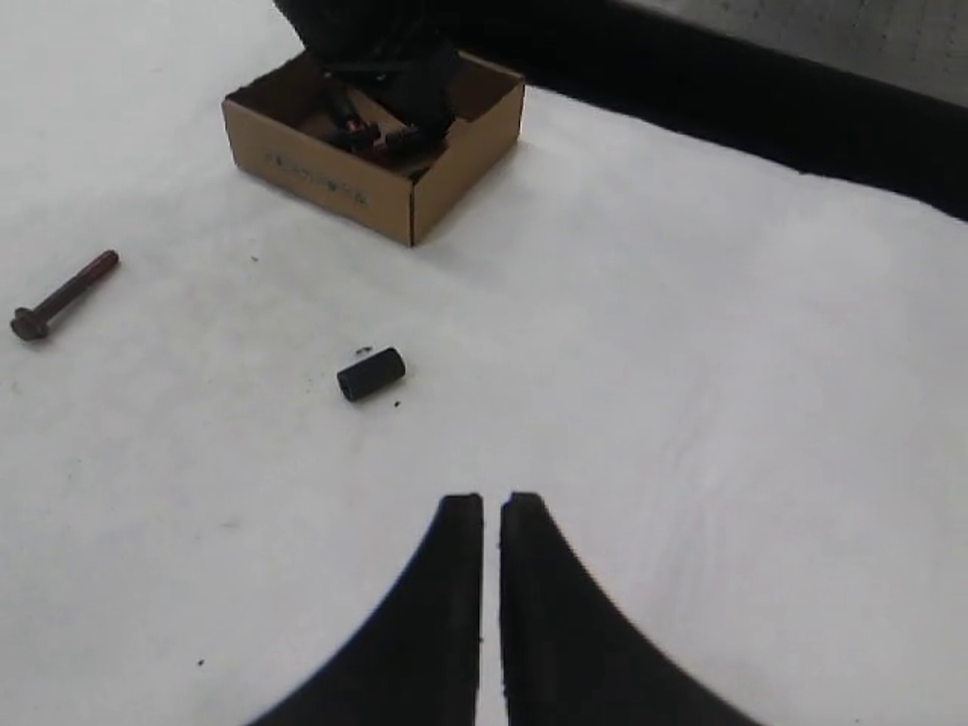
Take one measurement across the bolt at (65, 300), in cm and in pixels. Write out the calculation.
Actual size ≈ 6.2 cm
Edges: (15, 333), (108, 273)
Size in the image = sqrt((108 - 15)^2 + (333 - 273)^2) = 111 px
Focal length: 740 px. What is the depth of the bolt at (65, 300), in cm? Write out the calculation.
Distance = focal length * actual size / size in the image = 740 * 6.2 / 111 = 41.3 cm
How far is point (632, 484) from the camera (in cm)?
38.5
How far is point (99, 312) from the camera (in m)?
0.43
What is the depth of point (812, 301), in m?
0.48
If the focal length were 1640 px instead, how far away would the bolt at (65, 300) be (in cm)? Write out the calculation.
Distance = focal length * actual size / size in the image = 1640 * 6.2 / 111 = 91.6 cm
